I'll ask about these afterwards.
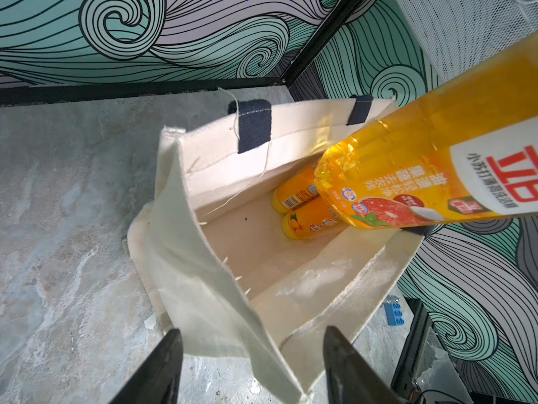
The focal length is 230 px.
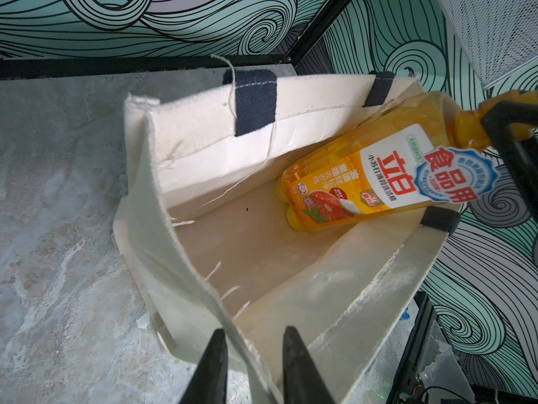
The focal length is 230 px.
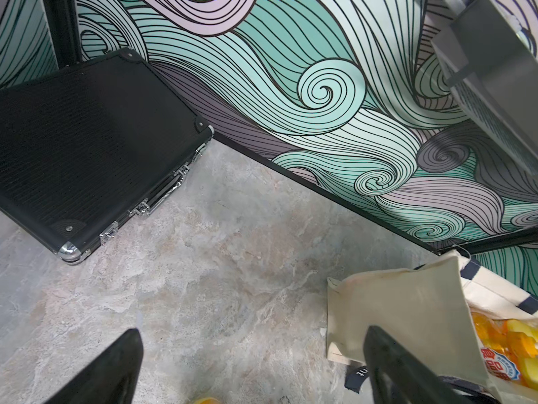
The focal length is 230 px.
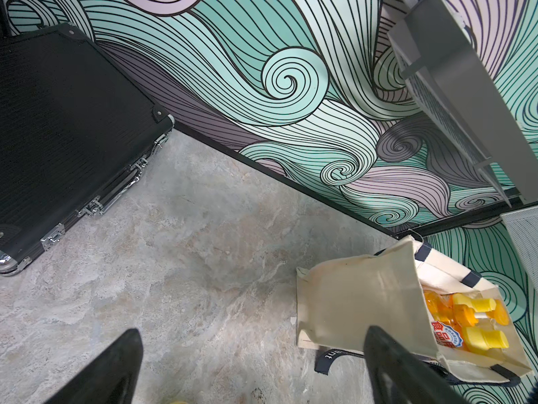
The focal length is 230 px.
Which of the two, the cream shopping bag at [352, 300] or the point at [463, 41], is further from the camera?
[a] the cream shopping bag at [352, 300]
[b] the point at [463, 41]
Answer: [a]
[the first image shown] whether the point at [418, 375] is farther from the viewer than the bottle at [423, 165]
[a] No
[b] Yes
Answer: [b]
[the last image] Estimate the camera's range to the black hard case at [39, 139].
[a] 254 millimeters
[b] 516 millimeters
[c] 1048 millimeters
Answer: [a]
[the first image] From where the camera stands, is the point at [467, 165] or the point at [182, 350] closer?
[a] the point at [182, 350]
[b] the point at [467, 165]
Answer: [a]
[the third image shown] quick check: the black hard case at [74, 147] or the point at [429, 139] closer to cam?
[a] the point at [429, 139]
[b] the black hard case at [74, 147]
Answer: [b]
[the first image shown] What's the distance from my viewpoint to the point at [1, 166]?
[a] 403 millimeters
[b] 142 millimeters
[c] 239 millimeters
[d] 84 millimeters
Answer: [c]
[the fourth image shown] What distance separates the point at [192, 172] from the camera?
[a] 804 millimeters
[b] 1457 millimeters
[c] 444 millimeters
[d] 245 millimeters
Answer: [c]
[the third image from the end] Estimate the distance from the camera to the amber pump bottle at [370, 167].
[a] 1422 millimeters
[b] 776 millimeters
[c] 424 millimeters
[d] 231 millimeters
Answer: [d]
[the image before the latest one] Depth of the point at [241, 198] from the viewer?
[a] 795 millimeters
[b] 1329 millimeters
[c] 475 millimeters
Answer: [c]
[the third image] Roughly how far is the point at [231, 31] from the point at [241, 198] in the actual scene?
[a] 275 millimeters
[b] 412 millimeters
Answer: [a]
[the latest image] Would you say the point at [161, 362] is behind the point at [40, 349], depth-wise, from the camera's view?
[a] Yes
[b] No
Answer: [a]
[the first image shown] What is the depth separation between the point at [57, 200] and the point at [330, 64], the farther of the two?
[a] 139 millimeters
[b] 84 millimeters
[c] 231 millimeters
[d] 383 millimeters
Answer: [d]
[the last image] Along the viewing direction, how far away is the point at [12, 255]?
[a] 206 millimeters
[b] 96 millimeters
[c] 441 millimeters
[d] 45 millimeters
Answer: [a]
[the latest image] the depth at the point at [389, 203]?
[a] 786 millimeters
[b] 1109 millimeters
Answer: [a]
